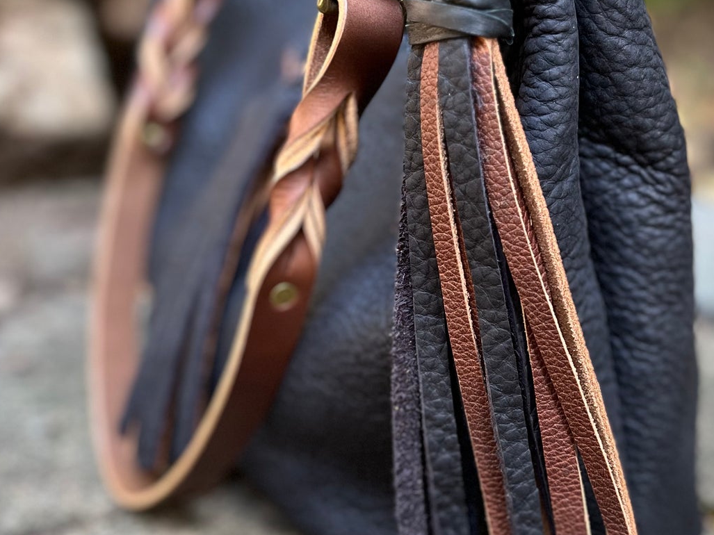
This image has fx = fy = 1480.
Could you estimate how far the leather strap keeper loop at [458, 7] is from the camera (centimeters)? A rough figure will do. Leave out the unit.
=> 34
Say the depth of the leather tassel at [526, 450]. (in centimeters) A rough figure will do. Leave out the unit.
=> 36
